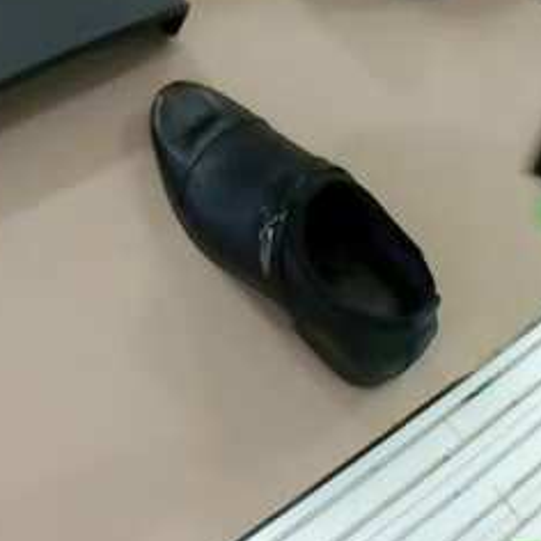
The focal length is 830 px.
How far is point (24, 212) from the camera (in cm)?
57.7
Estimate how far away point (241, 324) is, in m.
0.58
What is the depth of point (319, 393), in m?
0.57
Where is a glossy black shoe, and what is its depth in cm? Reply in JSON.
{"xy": [276, 214], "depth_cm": 52.4}
